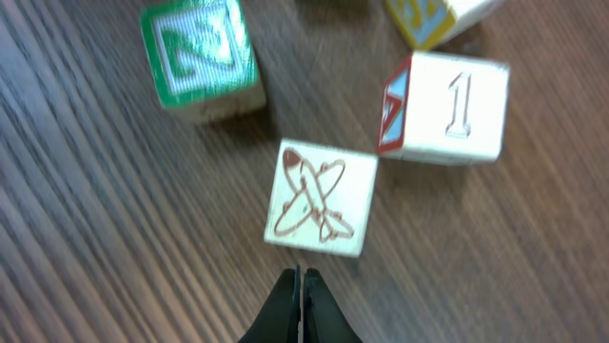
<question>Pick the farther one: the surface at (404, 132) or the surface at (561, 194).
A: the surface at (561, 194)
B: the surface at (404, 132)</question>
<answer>A</answer>
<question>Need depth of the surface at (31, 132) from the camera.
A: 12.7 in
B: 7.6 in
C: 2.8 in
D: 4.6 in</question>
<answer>D</answer>
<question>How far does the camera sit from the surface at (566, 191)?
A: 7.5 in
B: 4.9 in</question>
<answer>B</answer>
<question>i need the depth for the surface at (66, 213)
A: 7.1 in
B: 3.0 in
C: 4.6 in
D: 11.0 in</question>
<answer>C</answer>
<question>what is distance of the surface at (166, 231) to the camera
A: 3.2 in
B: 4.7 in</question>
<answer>B</answer>
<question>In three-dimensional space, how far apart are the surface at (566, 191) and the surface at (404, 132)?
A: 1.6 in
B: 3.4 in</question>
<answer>B</answer>
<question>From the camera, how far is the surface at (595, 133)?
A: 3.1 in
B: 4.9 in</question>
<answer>B</answer>
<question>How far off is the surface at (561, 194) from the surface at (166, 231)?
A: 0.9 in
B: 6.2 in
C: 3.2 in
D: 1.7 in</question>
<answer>B</answer>
